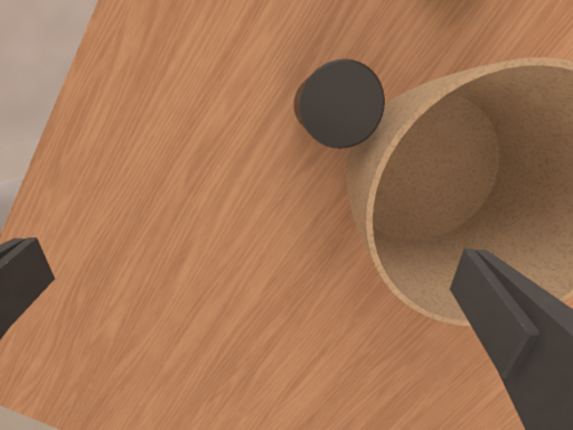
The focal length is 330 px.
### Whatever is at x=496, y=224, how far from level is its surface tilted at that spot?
83°

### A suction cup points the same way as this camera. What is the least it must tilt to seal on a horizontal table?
19°

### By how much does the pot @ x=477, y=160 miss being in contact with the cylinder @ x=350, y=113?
0.5 cm

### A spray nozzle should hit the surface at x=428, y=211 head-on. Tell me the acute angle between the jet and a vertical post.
0°

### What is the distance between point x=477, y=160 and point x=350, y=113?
13.0 cm

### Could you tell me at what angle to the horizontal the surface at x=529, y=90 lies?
86°

